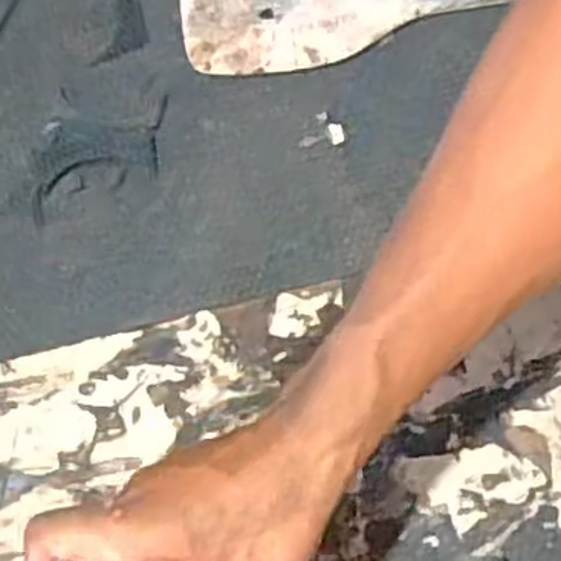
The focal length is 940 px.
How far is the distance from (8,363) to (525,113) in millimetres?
327

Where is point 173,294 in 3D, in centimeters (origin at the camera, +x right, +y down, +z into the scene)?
(-6.1, 0.8, 53.7)

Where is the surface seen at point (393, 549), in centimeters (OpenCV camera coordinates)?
(5.9, 14.1, 48.5)

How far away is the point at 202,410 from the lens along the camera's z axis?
0.507m

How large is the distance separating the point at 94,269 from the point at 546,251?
28.2cm

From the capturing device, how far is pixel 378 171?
0.556 m

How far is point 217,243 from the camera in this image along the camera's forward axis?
544 mm

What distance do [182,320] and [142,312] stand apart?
0.077 feet

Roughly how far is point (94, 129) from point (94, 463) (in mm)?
196

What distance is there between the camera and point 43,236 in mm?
549

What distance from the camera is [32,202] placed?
553 mm

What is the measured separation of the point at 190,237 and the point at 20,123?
0.124m

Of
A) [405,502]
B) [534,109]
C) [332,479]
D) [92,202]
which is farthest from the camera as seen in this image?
[92,202]

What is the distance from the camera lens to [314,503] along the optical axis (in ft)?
1.219

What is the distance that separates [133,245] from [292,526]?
0.229m

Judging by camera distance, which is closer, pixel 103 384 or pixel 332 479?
pixel 332 479

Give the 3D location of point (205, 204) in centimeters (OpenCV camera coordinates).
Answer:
(-4.4, -4.4, 55.1)

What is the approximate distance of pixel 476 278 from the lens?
35.5 centimetres

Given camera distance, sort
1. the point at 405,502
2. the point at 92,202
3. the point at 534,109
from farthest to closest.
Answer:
the point at 92,202
the point at 405,502
the point at 534,109

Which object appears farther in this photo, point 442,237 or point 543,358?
point 543,358

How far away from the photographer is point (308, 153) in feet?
1.843

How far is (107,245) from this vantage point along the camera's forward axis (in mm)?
546

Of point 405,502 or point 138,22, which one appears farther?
point 138,22
